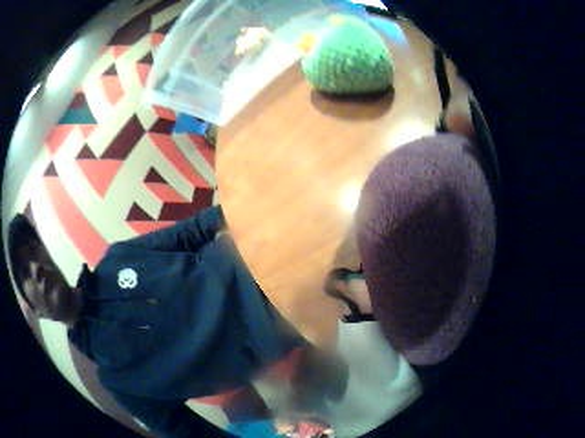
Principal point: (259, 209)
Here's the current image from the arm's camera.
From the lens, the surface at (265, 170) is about 6.8 in away.
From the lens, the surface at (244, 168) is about 8.1 in away.
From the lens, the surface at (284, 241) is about 5.7 in away.
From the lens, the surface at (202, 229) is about 16.3 in away.
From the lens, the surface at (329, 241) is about 4.4 in away.
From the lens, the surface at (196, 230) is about 16.2 in away.
